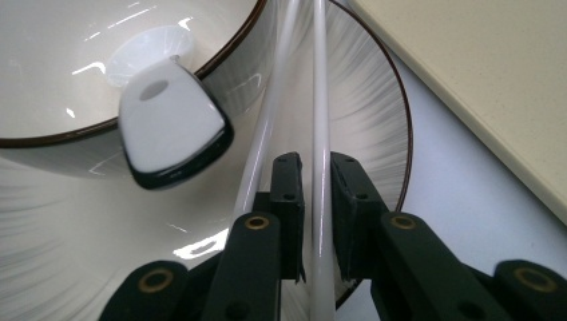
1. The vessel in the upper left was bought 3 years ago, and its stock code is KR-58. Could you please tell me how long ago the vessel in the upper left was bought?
It was bought 3 years ago.
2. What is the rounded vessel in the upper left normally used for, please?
Holding and serving food.
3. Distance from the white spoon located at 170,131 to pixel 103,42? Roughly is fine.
Best guess: 5 in.
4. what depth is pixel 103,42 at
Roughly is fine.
Estimated at 5 in.
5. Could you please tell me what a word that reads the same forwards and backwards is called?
A word that reads the same forwards and backwards is called a palindrome.
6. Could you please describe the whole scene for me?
A black gripper reaches in from the bottom of the view, with a long, thin white stick between its jaws and another similar stick beside it. Behind them is a pale dish with a dark rim, and at the upper left a matching bowl has a white utensil with a dark edge resting on its rim. A cream-coloured flat surface fills the upper right corner.
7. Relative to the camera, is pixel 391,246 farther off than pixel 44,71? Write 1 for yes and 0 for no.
0
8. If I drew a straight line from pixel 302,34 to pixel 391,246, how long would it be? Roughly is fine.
Approximately 5 in.
